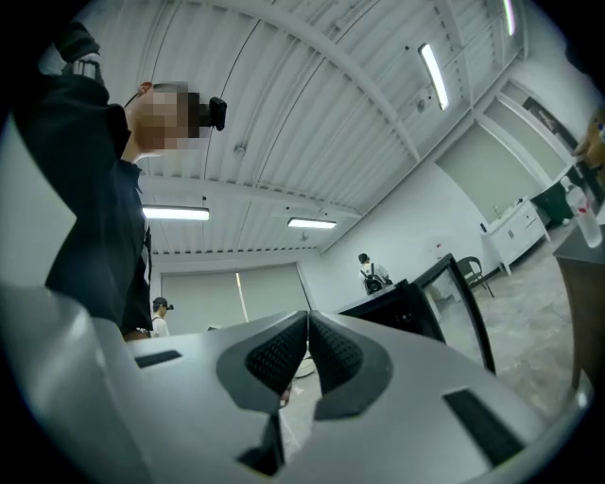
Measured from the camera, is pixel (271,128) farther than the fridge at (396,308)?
Yes
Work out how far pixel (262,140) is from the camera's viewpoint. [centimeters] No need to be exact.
Approximately 135 cm
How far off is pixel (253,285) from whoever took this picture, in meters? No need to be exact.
Approximately 3.19 m
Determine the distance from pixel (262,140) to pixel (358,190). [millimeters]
Approximately 2072 mm
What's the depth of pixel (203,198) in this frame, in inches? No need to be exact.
Approximately 65 in
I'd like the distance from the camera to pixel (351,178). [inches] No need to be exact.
Approximately 93 in
